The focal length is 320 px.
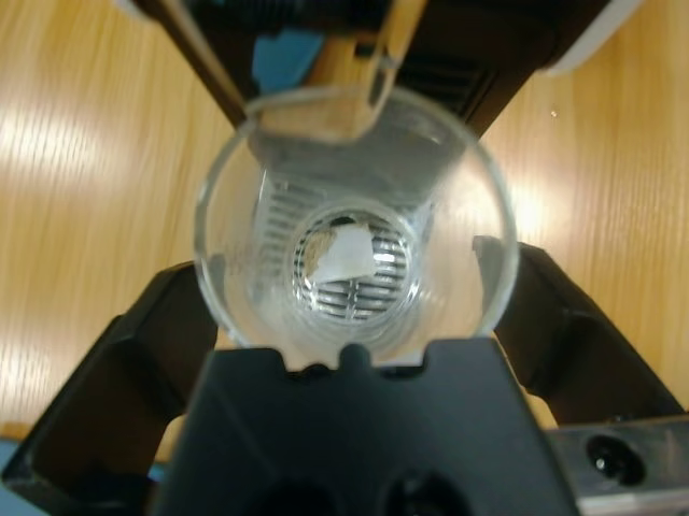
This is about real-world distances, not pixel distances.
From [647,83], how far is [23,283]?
0.393 meters

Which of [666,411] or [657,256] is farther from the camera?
[657,256]

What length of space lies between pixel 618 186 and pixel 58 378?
1.113 feet

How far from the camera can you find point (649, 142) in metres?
0.188

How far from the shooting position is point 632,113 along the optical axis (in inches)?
7.47

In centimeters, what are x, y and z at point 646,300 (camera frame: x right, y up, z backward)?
(17.0, -1.2, -18.1)

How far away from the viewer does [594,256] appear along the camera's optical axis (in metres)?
0.183

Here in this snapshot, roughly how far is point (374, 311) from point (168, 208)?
0.133 meters

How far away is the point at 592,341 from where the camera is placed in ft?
0.233

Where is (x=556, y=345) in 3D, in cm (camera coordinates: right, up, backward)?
(4.9, -1.6, -7.7)

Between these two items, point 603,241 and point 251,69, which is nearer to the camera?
point 251,69

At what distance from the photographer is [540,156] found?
187 mm

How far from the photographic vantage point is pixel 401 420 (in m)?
0.046

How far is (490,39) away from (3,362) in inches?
10.64

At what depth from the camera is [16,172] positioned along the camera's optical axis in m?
0.184

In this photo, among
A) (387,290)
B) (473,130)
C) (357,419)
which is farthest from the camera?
(387,290)

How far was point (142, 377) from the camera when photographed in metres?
0.074

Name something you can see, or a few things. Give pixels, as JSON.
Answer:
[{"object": "clear glass", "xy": [350, 215]}]
